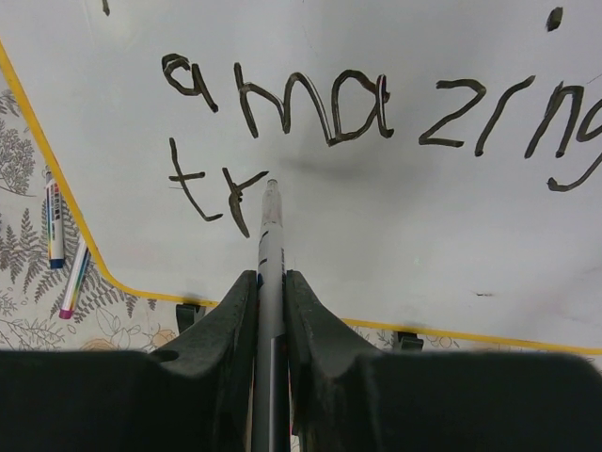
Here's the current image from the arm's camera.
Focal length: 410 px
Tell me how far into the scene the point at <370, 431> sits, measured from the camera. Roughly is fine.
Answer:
Around 3 cm.
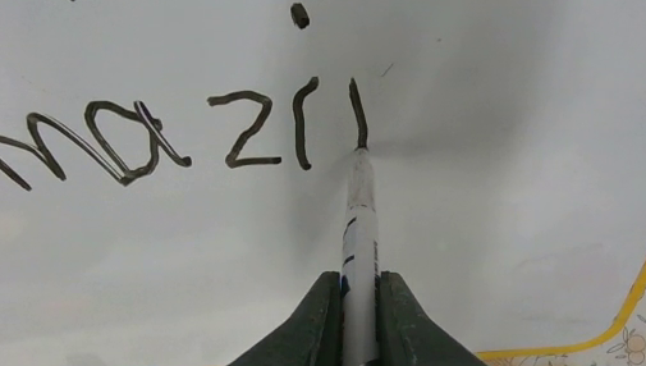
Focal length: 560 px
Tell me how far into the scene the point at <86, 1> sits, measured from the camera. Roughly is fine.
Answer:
Around 15 cm.
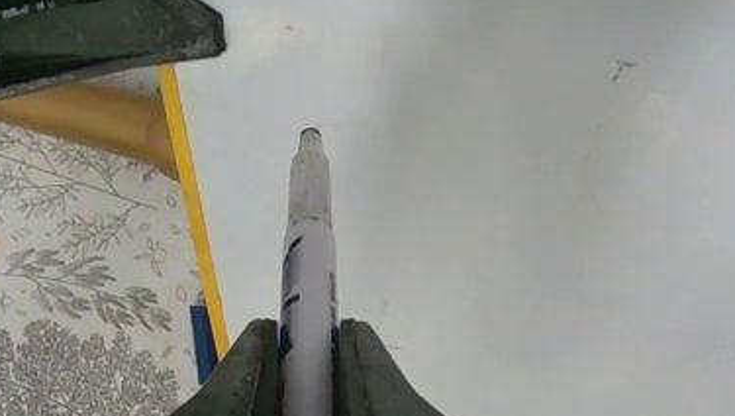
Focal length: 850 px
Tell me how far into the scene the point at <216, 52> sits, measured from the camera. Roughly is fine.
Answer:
Around 25 cm.
